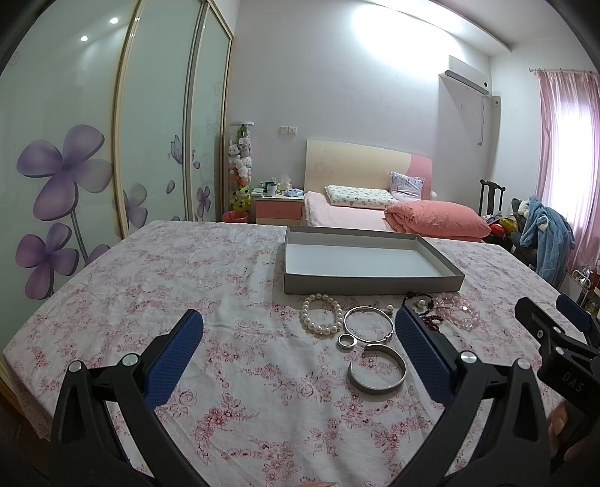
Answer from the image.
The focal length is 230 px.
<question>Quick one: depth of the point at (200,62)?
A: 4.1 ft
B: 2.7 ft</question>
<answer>A: 4.1 ft</answer>
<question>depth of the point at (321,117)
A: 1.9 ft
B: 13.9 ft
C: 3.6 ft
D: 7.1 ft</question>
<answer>D: 7.1 ft</answer>
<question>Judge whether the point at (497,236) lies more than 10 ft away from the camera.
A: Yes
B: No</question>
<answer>B: No</answer>
